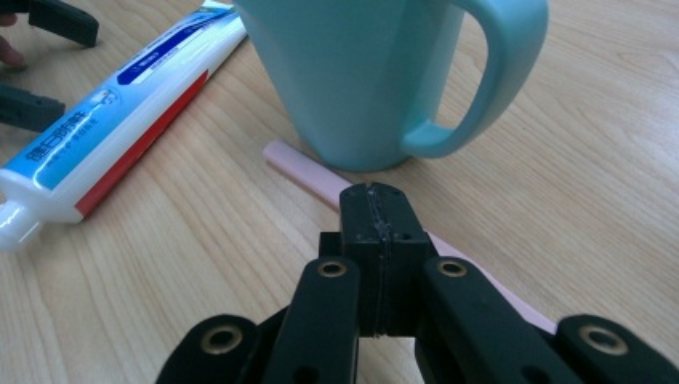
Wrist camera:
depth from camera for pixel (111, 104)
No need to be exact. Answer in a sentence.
The distance between the lens and pixel (111, 104) is 7 inches.
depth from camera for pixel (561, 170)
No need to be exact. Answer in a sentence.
The distance between the lens and pixel (561, 170) is 6 inches.
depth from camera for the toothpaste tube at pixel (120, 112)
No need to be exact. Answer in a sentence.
The distance between the lens and the toothpaste tube at pixel (120, 112) is 7 inches.
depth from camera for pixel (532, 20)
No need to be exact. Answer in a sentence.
The distance between the lens and pixel (532, 20) is 3 inches.
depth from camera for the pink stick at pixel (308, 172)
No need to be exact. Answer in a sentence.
The distance between the lens and the pink stick at pixel (308, 172) is 6 inches.
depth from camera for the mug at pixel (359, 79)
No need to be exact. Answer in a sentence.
The distance between the lens and the mug at pixel (359, 79) is 5 inches.
